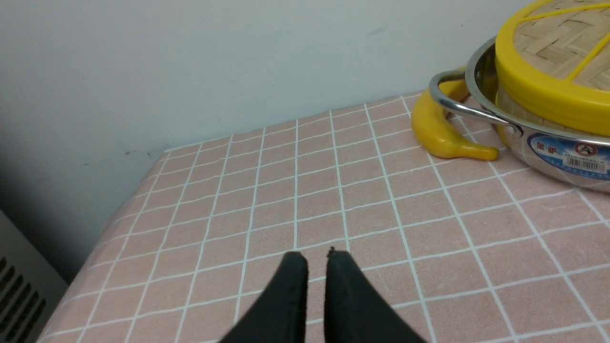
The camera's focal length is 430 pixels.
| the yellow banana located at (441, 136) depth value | 41.1 centimeters |
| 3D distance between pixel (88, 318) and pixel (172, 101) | 29.4 centimeters |
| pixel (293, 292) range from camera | 9.1 centimeters |
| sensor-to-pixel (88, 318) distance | 36.8 centimeters |
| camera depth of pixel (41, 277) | 51.0 centimeters |
